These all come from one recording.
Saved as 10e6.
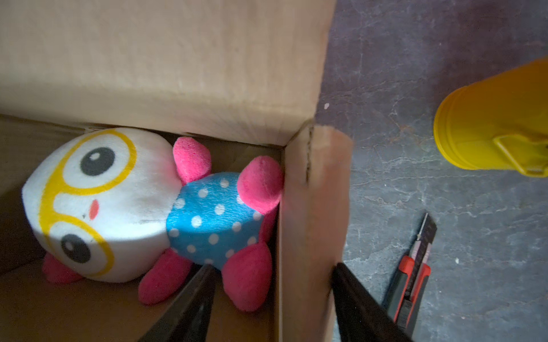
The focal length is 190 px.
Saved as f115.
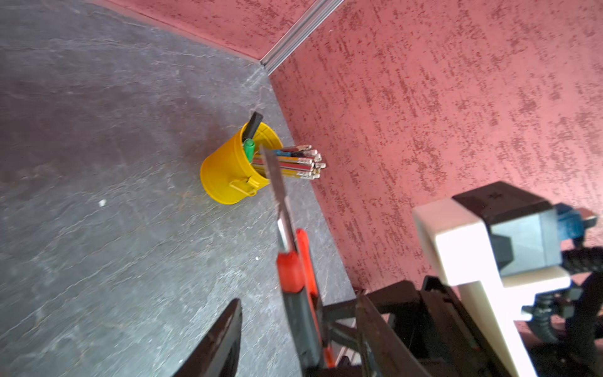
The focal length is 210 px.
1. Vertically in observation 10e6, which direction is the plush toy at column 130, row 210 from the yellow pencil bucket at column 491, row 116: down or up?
down
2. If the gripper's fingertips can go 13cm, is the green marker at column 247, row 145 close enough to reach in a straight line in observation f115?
no
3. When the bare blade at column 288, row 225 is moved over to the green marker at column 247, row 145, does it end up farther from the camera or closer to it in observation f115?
farther
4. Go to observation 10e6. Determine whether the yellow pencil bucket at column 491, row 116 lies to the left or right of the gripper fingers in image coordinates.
right
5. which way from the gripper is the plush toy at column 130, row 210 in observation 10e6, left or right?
left
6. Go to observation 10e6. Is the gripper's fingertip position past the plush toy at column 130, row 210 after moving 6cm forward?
yes
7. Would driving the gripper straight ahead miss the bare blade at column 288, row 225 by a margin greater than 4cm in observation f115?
no
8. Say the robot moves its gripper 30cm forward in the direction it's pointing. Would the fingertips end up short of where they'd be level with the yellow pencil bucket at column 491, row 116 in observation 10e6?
no
